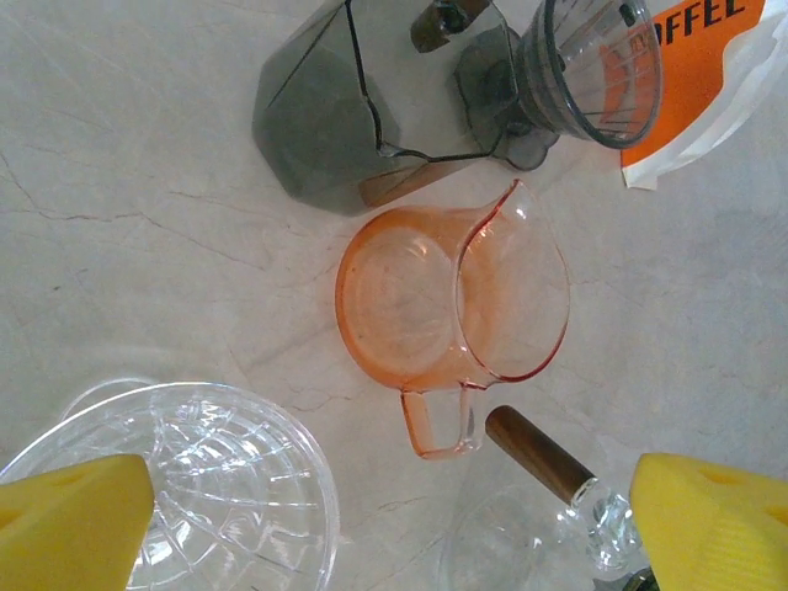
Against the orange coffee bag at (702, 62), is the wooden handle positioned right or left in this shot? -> left
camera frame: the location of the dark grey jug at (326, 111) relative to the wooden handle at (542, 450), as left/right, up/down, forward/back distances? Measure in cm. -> left: 10.4, then up: 15.0, then back: 6.8
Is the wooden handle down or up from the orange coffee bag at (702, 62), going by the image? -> down
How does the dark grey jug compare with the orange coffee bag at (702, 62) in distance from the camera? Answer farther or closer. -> closer
